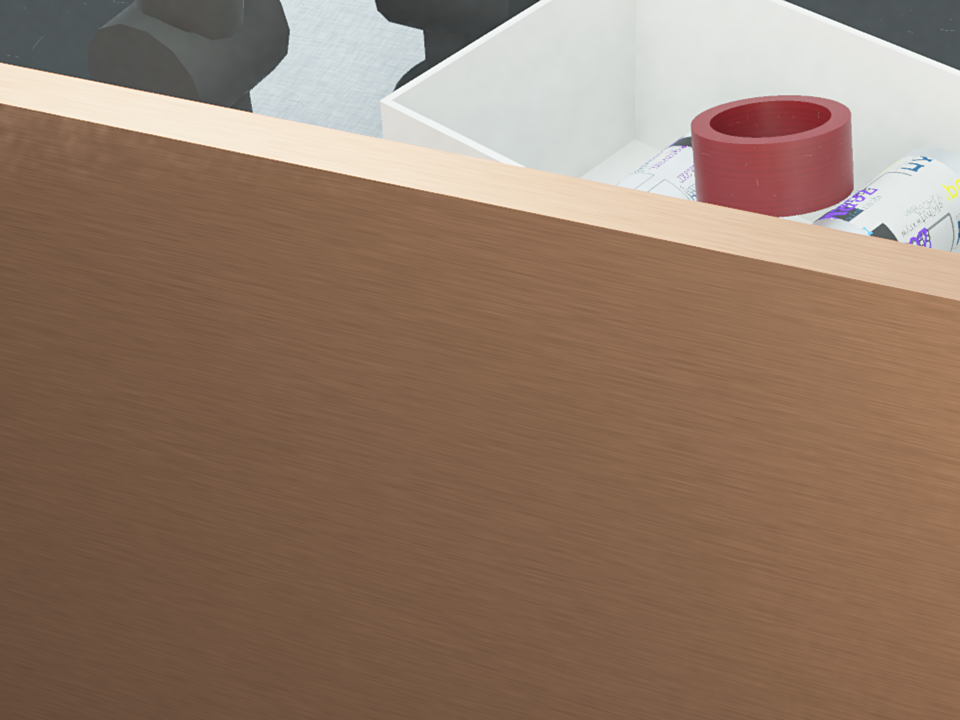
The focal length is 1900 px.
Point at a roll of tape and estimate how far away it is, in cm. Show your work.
Location: (774, 162)
Opposite edges: (693, 159), (852, 153)
Size in pixels = sqrt((852 - 693)^2 + (159 - 153)^2) = 159 px
Actual size: about 9.8 cm
Depth = focal length * actual size / size in pixels = 1900 * 9.8 / 159 = 117.1 cm
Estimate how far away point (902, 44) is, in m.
2.920
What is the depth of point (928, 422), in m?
0.544
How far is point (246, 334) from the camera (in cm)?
63.2
